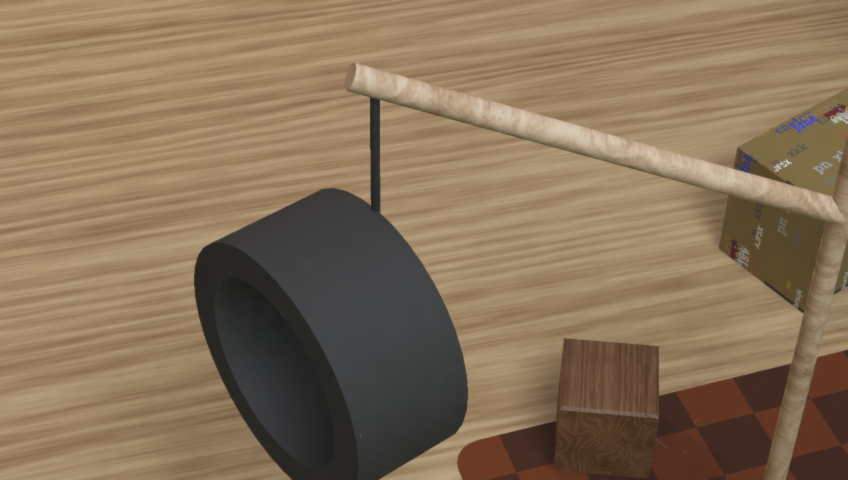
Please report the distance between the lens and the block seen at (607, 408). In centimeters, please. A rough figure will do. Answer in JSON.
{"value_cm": 80}

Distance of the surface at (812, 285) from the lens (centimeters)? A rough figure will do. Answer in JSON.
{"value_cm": 63}

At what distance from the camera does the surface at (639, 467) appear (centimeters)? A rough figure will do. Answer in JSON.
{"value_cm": 83}

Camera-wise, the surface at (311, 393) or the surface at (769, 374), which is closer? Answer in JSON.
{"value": "surface at (311, 393)"}

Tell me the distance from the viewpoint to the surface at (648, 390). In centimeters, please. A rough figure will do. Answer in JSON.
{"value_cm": 81}

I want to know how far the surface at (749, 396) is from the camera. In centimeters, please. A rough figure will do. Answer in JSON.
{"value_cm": 87}

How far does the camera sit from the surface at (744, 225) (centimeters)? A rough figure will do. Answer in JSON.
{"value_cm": 93}

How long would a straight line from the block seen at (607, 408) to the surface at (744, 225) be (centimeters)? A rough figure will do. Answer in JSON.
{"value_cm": 18}

